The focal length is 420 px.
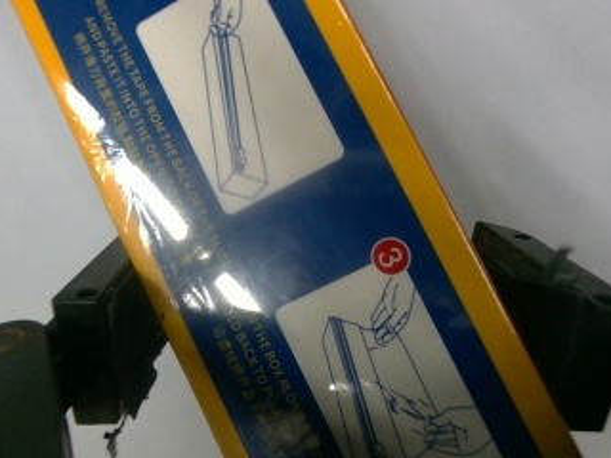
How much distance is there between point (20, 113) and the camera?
0.14 metres

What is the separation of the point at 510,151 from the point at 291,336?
0.10 meters

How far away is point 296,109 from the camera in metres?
0.07

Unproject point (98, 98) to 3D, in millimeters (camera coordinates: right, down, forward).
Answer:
(-38, -24, 74)

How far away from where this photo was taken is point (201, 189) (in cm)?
7.4

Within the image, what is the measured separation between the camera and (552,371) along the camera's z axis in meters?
0.07

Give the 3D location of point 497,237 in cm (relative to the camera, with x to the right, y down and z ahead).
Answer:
(4.1, 0.2, 9.2)

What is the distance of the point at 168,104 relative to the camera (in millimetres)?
74

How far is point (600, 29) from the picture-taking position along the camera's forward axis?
0.448 feet

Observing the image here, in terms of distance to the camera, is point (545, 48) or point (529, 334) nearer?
point (529, 334)

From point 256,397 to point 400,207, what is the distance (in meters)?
0.04

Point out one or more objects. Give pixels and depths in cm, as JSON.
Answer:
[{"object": "long orange-and-blue cardboard wrap box", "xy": [285, 229], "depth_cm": 7.3}]

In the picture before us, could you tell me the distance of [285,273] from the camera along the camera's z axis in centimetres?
7.3

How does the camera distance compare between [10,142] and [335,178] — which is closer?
[335,178]

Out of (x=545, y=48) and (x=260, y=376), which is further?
(x=545, y=48)

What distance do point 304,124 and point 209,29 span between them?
0.02m

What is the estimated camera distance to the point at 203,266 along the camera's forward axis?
0.07 meters
